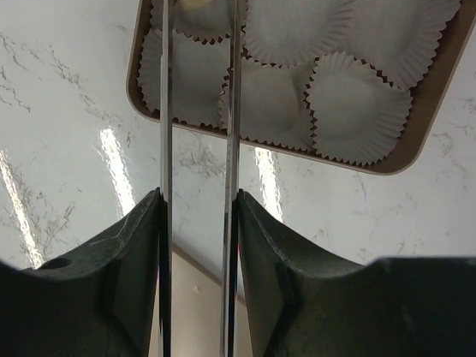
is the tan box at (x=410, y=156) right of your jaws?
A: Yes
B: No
A
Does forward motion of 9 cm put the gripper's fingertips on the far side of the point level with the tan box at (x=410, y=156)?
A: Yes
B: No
A
